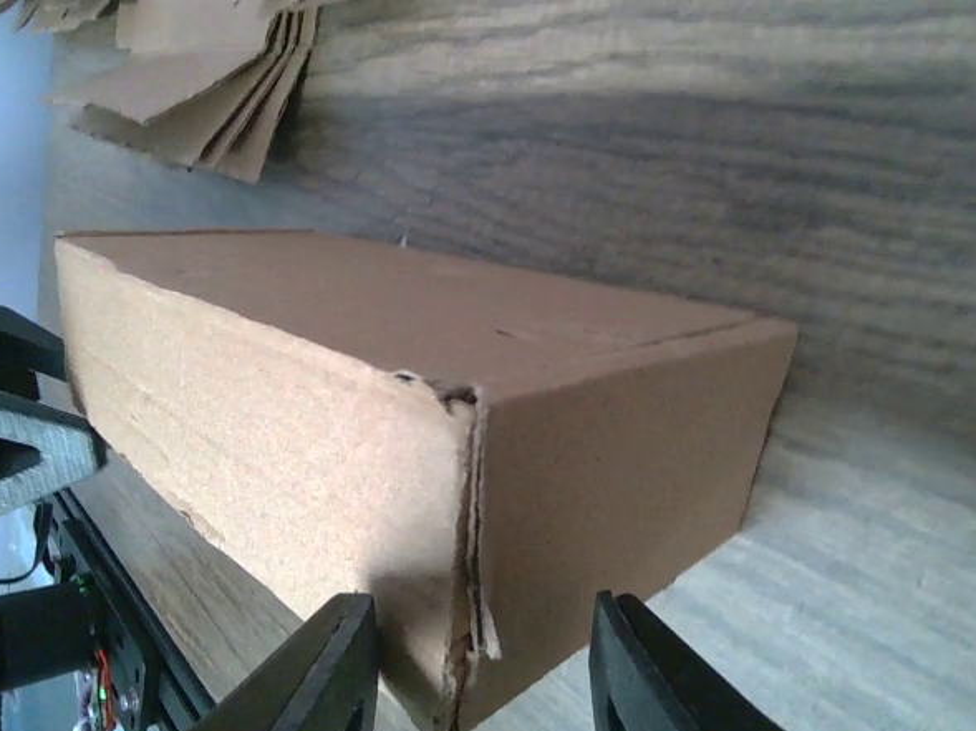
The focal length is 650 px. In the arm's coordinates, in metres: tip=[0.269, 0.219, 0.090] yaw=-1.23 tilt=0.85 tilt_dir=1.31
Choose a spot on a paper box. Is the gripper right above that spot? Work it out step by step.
Paper box: pixel (479, 446)
Where the gripper would land: (484, 631)
Offset right in the picture ≈ 0.014 m
Offset up in the picture ≈ 0.029 m
Picture right, in the arm's axes = (cos(yaw), sin(yaw)) = (cos(-1.23), sin(-1.23)) = (0.334, -0.942)
Picture up, in the arm's axes = (-sin(yaw), cos(yaw)) = (0.942, 0.334)
Move = offset right * picture right + offset up * picture up = 0.014 * (0.334, -0.942) + 0.029 * (0.942, 0.334) = (0.032, -0.004) m
Goal = tip + move = (0.269, 0.219) + (0.032, -0.004) = (0.301, 0.215) m
Distance to move = sqrt(0.032^2 + (-0.004)^2) = 0.032 m
Lined up (within 0.02 m)? 0.032 >= 0.02, so no
